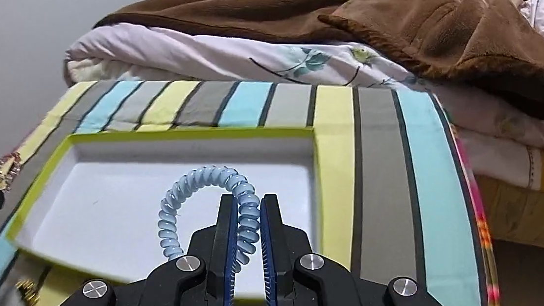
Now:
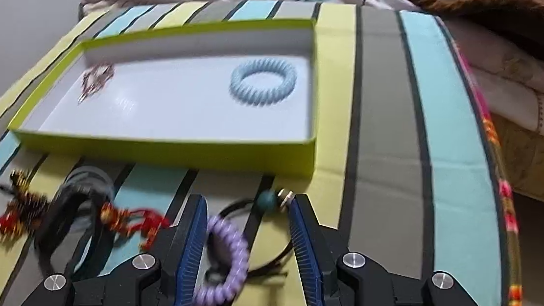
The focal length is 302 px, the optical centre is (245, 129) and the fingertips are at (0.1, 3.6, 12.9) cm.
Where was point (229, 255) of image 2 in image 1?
out of view
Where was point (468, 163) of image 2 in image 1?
[461, 276]
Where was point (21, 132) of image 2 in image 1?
[18, 246]
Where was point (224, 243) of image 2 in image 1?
out of view
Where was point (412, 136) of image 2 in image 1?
[410, 254]
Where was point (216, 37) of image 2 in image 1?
[213, 143]
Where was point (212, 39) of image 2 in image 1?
[209, 145]
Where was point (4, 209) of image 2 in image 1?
out of view
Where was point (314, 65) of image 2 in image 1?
[315, 174]
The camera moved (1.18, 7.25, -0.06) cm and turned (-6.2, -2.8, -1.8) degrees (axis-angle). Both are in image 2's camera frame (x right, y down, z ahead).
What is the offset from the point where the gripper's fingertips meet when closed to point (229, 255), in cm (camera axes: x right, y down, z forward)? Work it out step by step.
Match in image 1: out of view, so can't triangulate
Depth by eye ≈ 15.0 cm
Right of the camera ≈ -0.9 cm
Down from the camera ≈ 6.7 cm
Offset = (right, down, depth) − fingertips = (-0.9, 6.7, 15.0) − (0.1, 3.6, 12.9) = (-1.0, 3.1, 2.1) cm
Between the fingers? no
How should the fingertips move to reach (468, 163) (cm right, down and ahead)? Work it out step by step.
Match in image 1: (461, 276)
Lens distortion: too large to triangulate
Depth by eye ≈ 16.1 cm
Right of the camera ≈ 15.0 cm
Down from the camera ≈ 2.3 cm
Offset = (right, down, depth) − fingertips = (15.0, 2.3, 16.1) − (0.1, 3.6, 12.9) = (14.9, -1.3, 3.2) cm
Between the fingers? no
